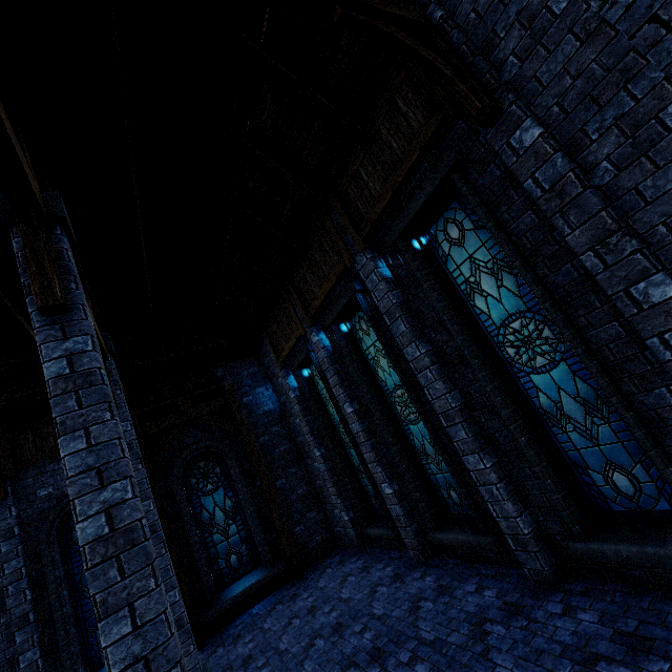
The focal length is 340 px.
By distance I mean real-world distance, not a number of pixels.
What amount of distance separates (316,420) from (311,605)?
4.44 m

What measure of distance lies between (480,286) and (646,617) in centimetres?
410

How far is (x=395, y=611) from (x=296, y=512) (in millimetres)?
5543

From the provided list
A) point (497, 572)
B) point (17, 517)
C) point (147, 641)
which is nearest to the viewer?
point (147, 641)

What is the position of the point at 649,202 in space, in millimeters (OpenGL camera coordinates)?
(2704, 1155, -2898)

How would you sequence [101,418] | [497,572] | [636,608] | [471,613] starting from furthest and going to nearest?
[497,572] → [471,613] → [636,608] → [101,418]

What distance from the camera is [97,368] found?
3.63 metres

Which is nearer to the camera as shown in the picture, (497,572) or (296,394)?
(497,572)

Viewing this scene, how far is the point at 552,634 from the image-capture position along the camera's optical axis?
387 cm

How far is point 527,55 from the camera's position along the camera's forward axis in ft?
11.0

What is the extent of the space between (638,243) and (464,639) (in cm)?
516

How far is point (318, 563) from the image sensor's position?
10234mm

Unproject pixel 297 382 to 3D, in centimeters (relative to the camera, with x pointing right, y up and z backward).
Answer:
(-124, -151, -1083)

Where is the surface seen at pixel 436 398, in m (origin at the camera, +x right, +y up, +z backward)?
(1.64, -1.02, -5.50)

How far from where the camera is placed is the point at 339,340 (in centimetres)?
785

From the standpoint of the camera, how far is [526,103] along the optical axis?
3.46 m

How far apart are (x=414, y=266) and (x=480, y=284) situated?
1.04m

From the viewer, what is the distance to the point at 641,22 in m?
2.68

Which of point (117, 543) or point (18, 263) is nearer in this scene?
point (117, 543)

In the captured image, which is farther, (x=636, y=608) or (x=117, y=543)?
(x=636, y=608)

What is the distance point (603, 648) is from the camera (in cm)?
343

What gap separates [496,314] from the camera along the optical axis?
481 cm

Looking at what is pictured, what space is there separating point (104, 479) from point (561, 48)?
591 cm
